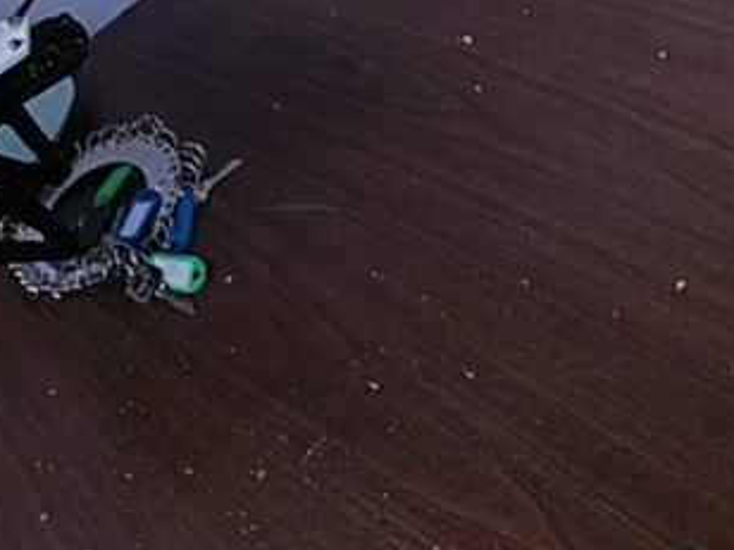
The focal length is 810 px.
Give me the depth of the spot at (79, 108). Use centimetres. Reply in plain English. The distance between the lens and the spot at (79, 108) is 63.7 cm.
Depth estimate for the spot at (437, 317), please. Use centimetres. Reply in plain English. The estimated depth of the spot at (437, 317) from the camera is 41.1 cm.
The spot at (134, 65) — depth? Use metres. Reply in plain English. The distance between the lens and the spot at (134, 65) is 0.654 m.
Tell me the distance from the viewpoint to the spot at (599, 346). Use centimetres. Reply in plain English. In camera coordinates, the spot at (599, 346) has a depth of 37.4 cm.
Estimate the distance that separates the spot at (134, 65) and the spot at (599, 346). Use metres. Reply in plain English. The spot at (134, 65) and the spot at (599, 346) are 0.468 m apart.
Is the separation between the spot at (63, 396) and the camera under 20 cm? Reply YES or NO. NO
